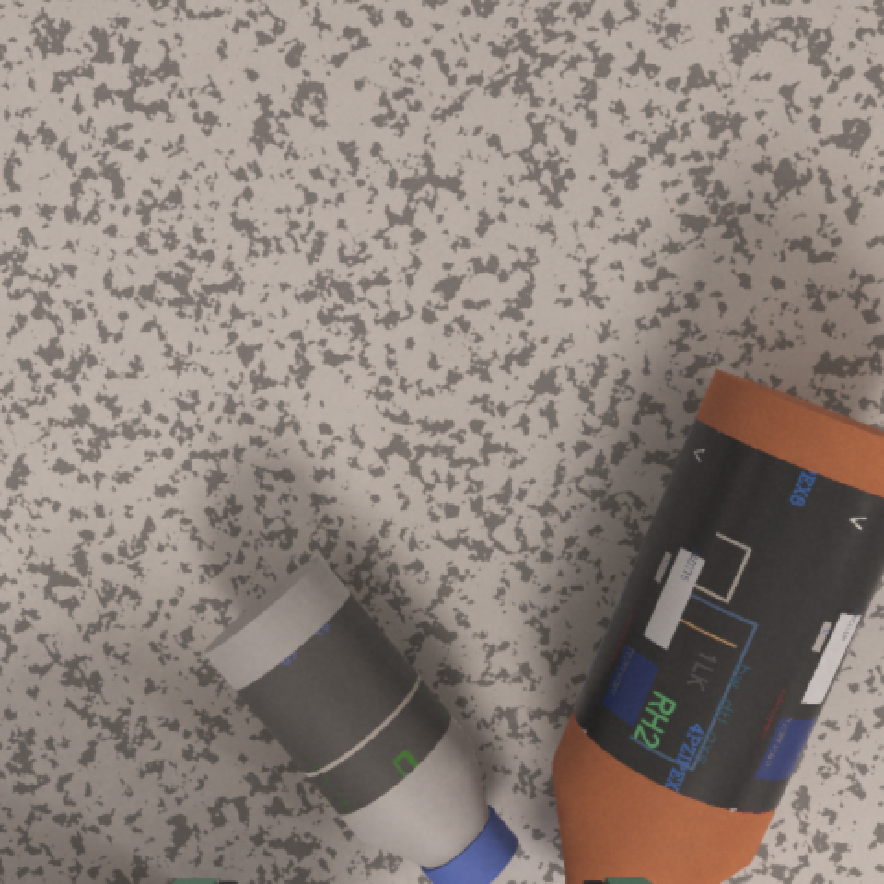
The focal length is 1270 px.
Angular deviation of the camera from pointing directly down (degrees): 9°
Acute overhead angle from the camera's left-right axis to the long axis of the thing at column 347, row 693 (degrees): 51°
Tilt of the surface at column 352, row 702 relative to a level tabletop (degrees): 23°
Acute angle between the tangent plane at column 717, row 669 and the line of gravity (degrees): 77°
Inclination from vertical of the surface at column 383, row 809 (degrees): 80°
